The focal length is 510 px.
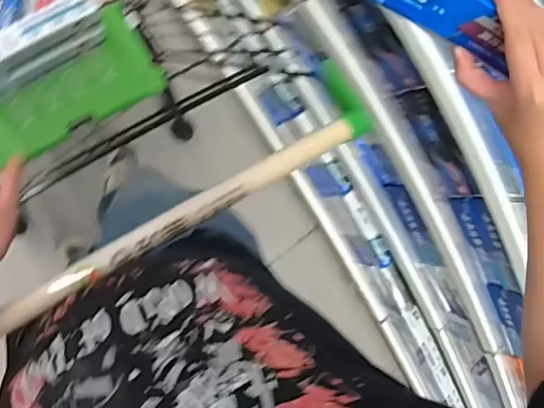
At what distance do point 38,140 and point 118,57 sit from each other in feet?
0.536

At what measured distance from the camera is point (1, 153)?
609mm

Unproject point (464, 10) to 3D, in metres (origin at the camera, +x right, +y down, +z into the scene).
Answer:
(0.154, -0.151, 0.362)

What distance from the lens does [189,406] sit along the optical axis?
0.278 metres

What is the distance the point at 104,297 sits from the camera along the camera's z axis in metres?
0.373

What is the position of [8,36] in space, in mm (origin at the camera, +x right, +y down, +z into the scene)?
(-305, -205, 527)

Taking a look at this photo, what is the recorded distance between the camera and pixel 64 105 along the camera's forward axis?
64.3cm

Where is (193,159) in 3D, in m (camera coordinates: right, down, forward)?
(-0.200, -0.115, 1.293)

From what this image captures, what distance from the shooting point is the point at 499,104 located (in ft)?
1.259

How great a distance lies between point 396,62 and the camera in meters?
0.858

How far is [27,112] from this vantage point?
2.047 feet

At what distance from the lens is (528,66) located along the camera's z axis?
342mm

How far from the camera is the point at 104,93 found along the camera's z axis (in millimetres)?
664
